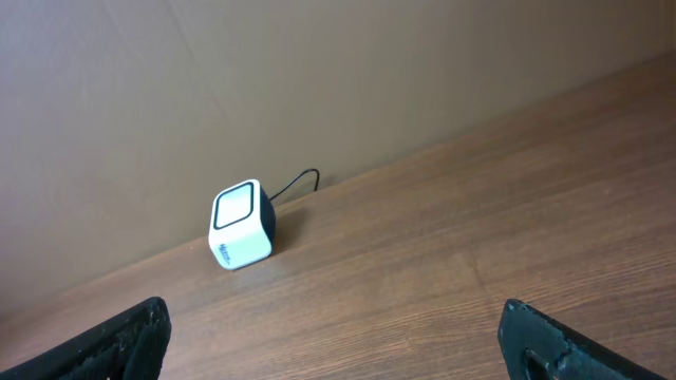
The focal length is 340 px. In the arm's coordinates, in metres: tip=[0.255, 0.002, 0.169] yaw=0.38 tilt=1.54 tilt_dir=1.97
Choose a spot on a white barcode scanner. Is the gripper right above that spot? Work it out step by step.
White barcode scanner: at (243, 211)
Going straight down, the gripper lands: below the image
Offset right in the image ≈ -0.209 m
Offset up in the image ≈ 0.381 m
Image right, in the arm's axes = (cos(yaw), sin(yaw)) = (cos(0.38), sin(0.38)) = (0.929, 0.371)
Image up, in the arm's axes = (-sin(yaw), cos(yaw)) = (-0.371, 0.929)
Move = offset right × image right + offset up × image up = -0.209 × (0.929, 0.371) + 0.381 × (-0.371, 0.929) = (-0.336, 0.276) m
Goal = tip + move = (0.255, 0.002) + (-0.336, 0.276) = (-0.081, 0.278) m
Distance to move = √((-0.336)² + 0.276²) = 0.435 m
Lined up (within 0.02 m)? 0.435 ≥ 0.02, so no
